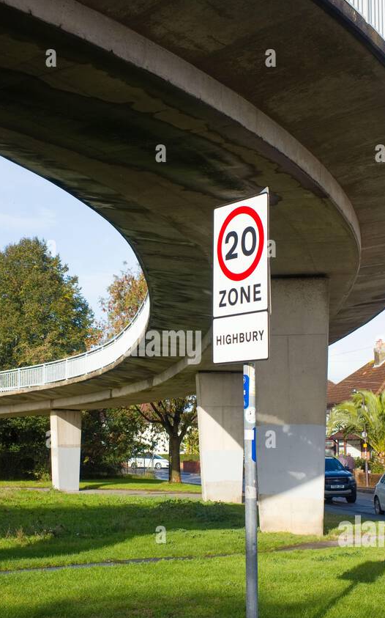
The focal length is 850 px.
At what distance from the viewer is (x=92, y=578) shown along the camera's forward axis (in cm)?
1069

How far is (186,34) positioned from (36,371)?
102 feet

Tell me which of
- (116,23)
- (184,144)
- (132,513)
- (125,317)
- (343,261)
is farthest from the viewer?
(125,317)

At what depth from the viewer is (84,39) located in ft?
28.7

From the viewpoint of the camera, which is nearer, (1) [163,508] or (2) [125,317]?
(1) [163,508]

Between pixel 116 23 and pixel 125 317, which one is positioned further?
pixel 125 317

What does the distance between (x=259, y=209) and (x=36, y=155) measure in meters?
6.55

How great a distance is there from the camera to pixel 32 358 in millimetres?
60078

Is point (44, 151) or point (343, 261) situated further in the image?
point (343, 261)

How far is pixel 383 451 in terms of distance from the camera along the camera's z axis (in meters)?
43.6

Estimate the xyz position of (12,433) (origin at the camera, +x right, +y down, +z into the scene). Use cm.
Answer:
(-1299, 898, 6045)

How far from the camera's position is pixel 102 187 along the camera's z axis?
43.3 feet

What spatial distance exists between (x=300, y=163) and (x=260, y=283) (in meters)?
6.70

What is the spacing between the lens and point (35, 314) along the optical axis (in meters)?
64.4

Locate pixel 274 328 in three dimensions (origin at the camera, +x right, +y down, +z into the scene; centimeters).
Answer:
(172, 41, 1801)

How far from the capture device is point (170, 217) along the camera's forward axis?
14.6 metres

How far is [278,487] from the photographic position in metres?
17.5

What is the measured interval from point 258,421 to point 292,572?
7.36 metres

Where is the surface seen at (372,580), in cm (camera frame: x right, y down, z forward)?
(225, 340, 1048)

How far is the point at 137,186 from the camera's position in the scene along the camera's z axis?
515 inches

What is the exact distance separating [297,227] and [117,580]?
721 cm

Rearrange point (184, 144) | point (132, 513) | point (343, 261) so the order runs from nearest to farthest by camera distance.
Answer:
1. point (184, 144)
2. point (343, 261)
3. point (132, 513)

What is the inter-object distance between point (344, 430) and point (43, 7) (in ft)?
130
